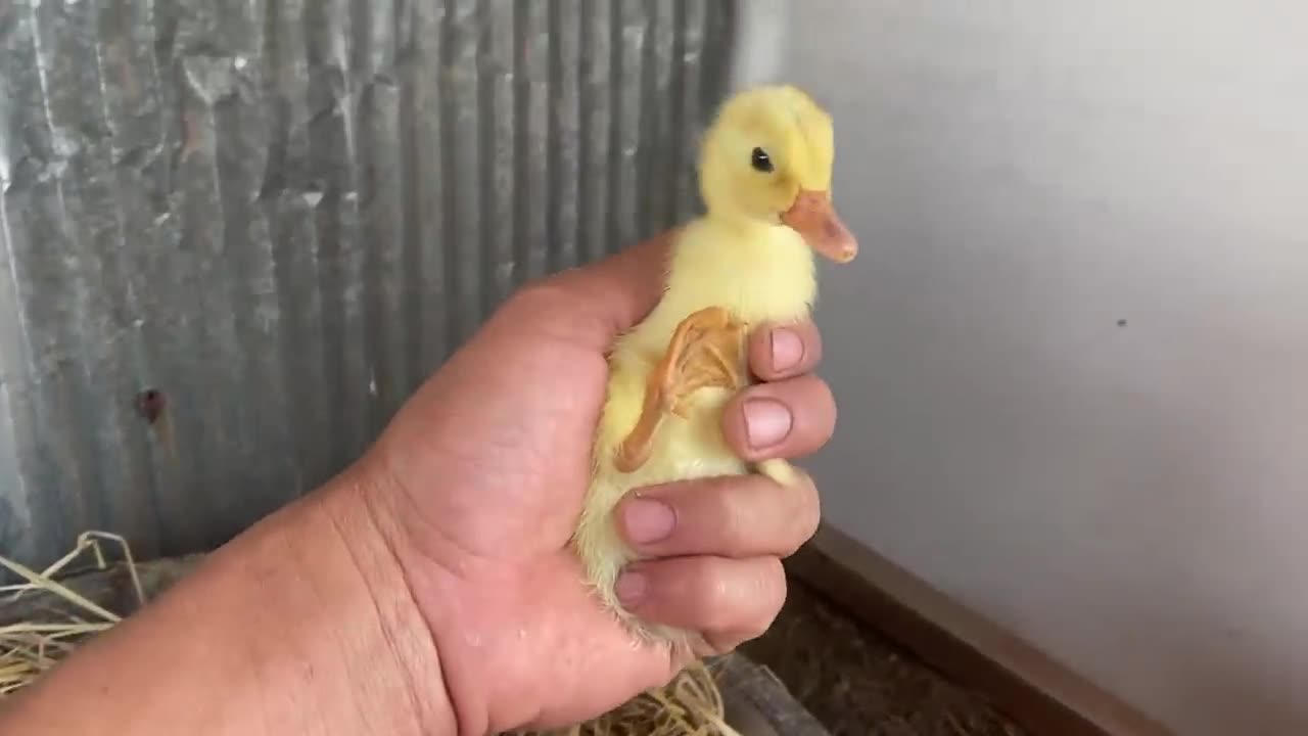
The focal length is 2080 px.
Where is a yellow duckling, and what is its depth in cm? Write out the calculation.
Location: (713, 317)
Edges: (599, 596), (803, 93)
Apparent span = √((803 − 599)² + (596 − 93)²) = 543 px
Real span ≈ 11.5 cm
Depth = focal length × real span ÷ apparent span = 2080 × 11.5 ÷ 543 = 44.1 cm
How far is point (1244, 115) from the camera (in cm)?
53.1
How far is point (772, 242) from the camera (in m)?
0.440
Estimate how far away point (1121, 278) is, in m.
0.575
